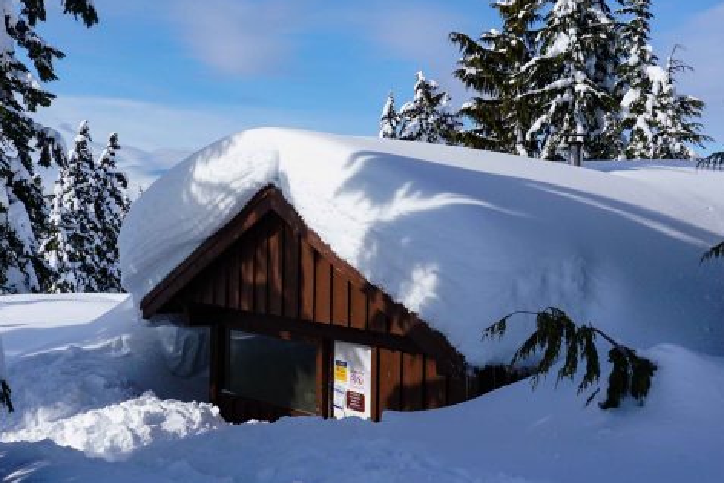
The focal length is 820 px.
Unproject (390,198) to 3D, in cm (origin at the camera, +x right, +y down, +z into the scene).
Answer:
(31, -53, 998)

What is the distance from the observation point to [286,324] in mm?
12209

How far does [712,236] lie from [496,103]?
53.6 ft

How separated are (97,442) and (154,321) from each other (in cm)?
496

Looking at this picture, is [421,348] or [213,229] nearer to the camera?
[421,348]

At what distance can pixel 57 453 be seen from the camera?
7329mm

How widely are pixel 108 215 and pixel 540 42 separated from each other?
24.3 m

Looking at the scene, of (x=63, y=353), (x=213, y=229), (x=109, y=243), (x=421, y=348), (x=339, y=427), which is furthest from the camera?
(x=109, y=243)

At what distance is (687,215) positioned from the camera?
11397 mm

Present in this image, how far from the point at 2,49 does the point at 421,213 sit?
5.15m

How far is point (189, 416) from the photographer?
1107 centimetres

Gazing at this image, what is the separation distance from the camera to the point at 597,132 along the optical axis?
24177 mm

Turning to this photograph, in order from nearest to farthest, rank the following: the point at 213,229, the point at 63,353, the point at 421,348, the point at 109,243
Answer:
the point at 421,348
the point at 213,229
the point at 63,353
the point at 109,243

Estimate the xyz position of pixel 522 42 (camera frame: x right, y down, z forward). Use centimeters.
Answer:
(478, -611, 2525)

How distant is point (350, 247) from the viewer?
10.2 metres

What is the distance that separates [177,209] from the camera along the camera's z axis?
500 inches

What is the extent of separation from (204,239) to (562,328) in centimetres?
672

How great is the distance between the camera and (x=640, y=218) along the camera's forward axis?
10.7 m

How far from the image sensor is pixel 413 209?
9741 millimetres

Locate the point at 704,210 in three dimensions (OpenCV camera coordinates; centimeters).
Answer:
(458, -45, 1170)

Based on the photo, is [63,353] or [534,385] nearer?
[534,385]

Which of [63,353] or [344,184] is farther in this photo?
[63,353]

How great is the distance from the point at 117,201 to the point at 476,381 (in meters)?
34.7
